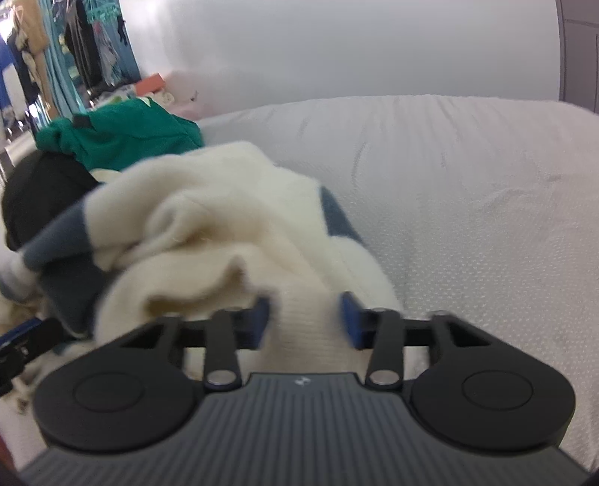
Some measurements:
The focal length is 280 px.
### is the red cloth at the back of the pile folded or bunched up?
The cloth at the back of the pile is green, not red, and it's bunched up.

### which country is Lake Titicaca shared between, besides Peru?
Bolivia

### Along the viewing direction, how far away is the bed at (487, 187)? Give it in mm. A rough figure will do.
278 millimetres

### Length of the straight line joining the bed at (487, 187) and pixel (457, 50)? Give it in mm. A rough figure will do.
1260 millimetres

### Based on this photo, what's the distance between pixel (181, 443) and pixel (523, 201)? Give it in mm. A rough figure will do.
352 millimetres

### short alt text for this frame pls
Gripper facing a pile of clothes on a bed

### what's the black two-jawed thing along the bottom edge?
the robot's gripper

